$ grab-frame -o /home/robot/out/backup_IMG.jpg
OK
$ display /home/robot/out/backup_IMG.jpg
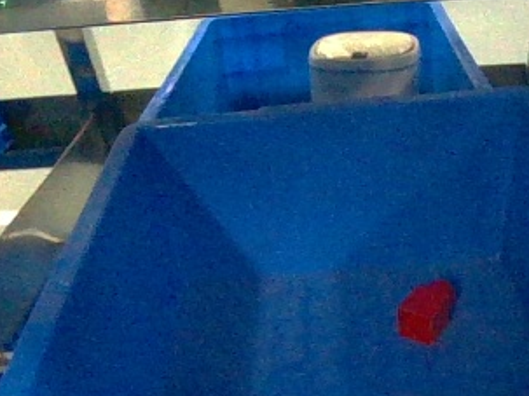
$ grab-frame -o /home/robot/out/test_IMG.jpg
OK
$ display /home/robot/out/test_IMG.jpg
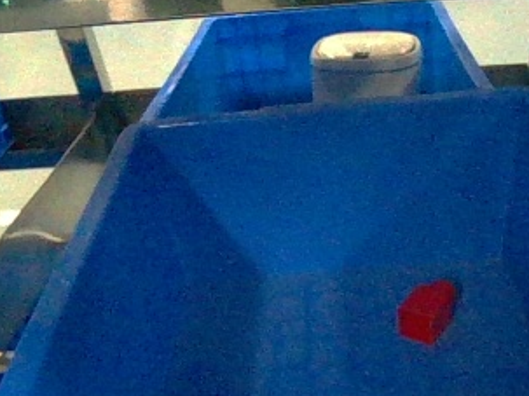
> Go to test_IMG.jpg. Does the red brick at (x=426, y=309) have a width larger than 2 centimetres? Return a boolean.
true
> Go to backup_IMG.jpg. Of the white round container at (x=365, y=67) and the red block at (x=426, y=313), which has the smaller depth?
the red block
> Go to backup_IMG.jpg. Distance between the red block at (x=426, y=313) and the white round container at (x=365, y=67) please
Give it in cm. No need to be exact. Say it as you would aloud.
thirty-six centimetres
